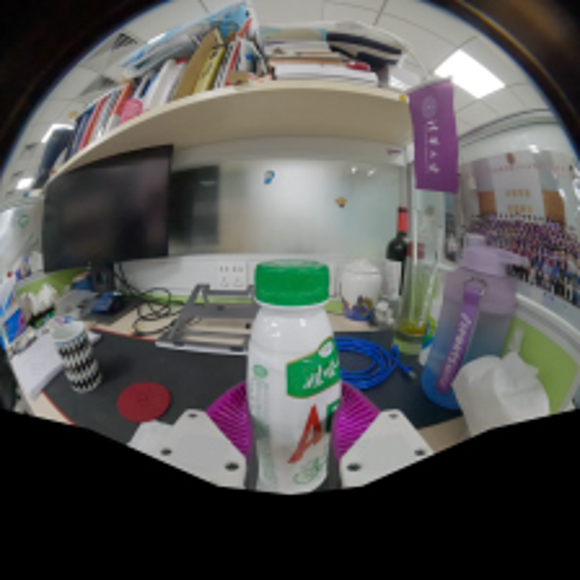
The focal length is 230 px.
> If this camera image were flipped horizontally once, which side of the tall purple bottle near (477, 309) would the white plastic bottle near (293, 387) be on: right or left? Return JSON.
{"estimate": "right"}
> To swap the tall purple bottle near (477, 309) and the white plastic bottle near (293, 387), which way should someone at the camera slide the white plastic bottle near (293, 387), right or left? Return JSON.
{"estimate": "right"}
